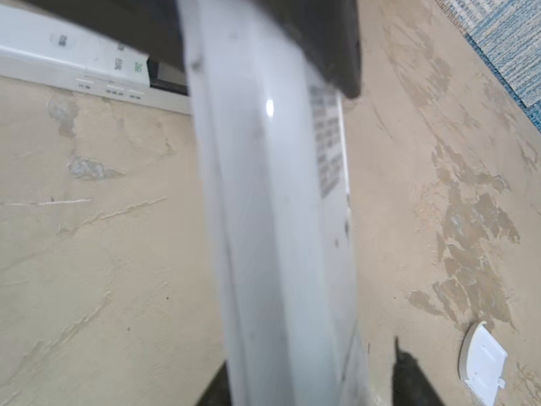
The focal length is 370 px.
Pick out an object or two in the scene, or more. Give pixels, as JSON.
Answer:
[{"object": "white remote control", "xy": [283, 244]}, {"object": "dark screen", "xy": [168, 77]}]

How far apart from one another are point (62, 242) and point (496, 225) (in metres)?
0.362

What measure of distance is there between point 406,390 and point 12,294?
18.8 cm

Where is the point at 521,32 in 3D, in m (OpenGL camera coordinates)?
(0.332, 0.211, -0.433)

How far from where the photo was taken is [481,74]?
1.424 feet

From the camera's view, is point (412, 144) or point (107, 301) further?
point (412, 144)

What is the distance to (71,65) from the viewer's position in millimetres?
216

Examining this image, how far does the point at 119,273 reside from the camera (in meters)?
0.215

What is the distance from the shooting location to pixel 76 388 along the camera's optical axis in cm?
19.4

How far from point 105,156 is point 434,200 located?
0.870ft

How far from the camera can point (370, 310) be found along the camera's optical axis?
26.3 centimetres

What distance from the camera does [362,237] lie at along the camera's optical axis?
28.1cm

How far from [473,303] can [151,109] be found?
0.291 m

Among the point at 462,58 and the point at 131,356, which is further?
the point at 462,58

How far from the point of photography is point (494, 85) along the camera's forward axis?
1.438 feet

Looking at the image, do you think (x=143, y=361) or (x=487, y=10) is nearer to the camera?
(x=143, y=361)

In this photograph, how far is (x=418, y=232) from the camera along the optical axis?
0.305 m

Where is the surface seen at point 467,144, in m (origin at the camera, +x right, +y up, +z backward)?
(0.215, 0.060, -0.373)
